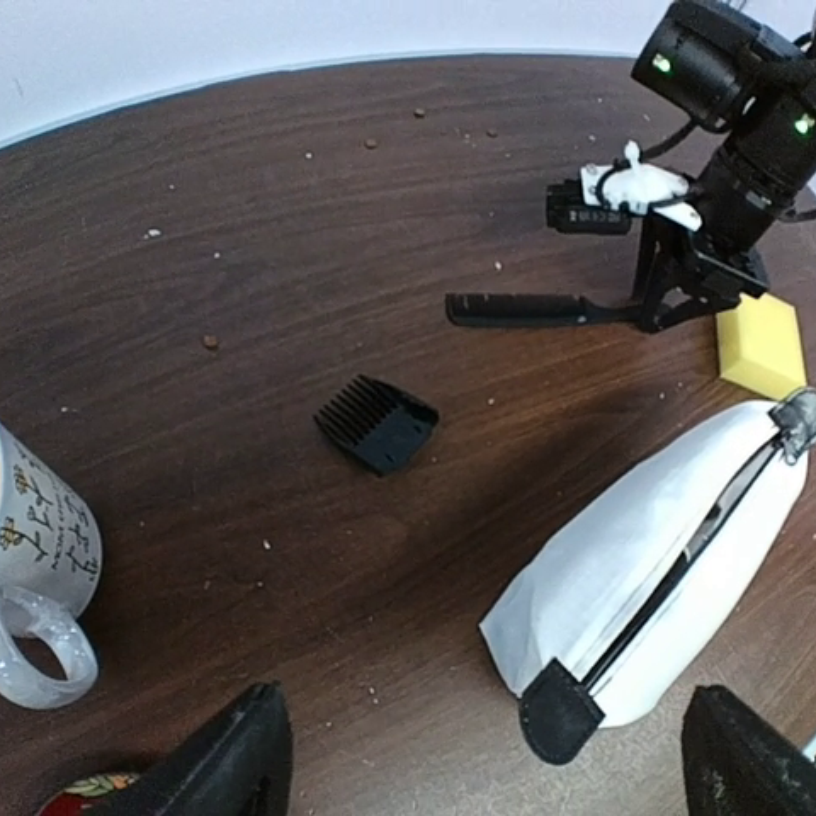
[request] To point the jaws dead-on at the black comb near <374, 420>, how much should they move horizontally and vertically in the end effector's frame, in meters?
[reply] Shift 0.066 m to the left and 0.046 m down.
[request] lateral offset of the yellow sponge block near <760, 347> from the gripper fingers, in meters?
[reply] Roughly 0.214 m to the right.
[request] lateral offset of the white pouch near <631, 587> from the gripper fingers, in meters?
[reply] Roughly 0.058 m to the right.
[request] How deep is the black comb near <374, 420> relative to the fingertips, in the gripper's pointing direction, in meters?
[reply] Roughly 0.235 m ahead of the tips.
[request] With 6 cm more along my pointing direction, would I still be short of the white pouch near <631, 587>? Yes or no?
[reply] yes
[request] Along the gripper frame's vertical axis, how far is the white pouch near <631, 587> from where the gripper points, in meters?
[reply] Move 0.065 m down.
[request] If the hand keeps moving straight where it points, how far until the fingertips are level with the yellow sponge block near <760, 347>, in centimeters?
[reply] Still 34.1 cm.
